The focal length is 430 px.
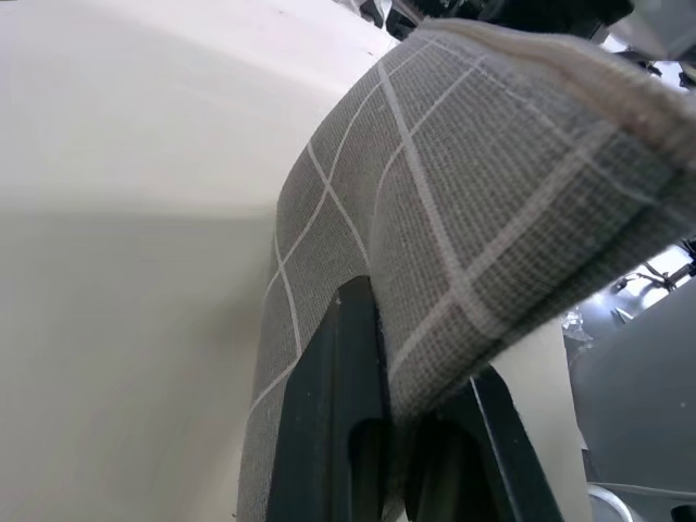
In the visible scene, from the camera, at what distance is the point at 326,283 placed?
4.30 inches

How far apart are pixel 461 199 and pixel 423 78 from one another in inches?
1.76

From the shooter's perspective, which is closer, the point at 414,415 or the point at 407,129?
the point at 414,415

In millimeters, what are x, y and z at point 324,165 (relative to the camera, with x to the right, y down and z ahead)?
(-6, -30, 131)

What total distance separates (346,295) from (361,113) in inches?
2.62

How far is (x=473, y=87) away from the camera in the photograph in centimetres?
7.8

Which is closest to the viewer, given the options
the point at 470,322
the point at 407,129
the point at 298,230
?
the point at 470,322

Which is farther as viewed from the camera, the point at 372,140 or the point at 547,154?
the point at 372,140

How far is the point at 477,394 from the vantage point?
0.060 m

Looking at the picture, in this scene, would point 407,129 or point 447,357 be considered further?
point 407,129

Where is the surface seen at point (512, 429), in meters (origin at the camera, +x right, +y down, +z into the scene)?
(0.023, 0.023, 0.058)

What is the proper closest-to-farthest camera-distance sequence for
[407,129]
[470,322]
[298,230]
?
1. [470,322]
2. [407,129]
3. [298,230]

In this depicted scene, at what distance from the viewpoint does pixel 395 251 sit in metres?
0.071

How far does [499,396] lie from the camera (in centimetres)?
6.1

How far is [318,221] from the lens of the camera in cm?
12.5

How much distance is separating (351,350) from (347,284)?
0.054 feet

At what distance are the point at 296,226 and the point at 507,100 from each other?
0.264ft

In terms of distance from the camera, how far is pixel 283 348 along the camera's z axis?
0.116 metres

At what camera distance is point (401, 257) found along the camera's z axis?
69 mm

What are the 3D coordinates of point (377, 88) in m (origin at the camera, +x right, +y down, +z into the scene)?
(0.009, -0.048, 0.117)

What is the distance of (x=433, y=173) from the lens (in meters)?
0.072

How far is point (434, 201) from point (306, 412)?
1.46 inches

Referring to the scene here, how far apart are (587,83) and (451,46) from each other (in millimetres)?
46
